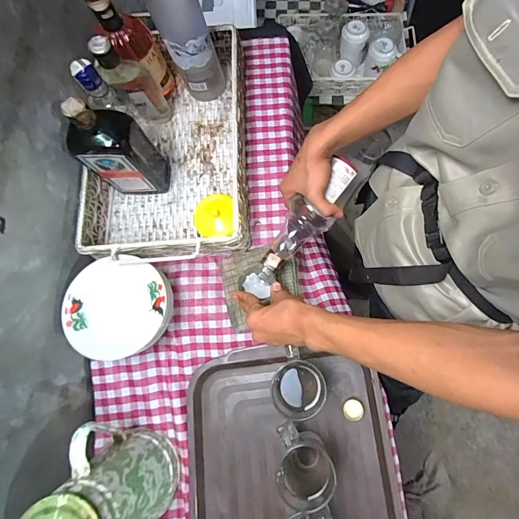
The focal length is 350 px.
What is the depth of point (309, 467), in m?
0.463
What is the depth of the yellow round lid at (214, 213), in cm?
60.6
